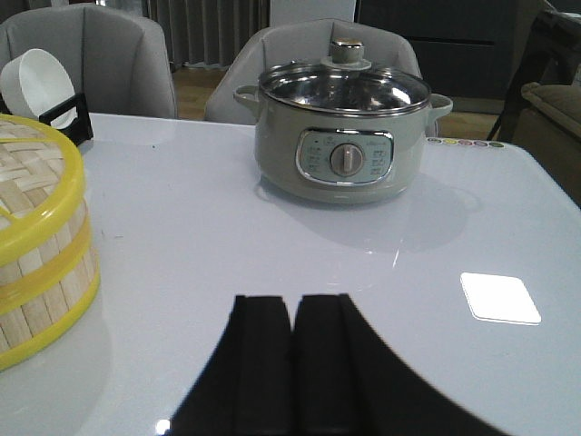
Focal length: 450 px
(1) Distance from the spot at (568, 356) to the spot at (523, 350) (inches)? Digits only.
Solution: 1.6
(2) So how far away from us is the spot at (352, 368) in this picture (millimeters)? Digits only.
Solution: 85
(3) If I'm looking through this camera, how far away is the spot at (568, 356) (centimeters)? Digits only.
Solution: 41.3
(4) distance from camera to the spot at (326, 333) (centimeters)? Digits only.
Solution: 9.6
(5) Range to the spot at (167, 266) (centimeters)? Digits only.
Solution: 49.7
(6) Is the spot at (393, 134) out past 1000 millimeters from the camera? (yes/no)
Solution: no
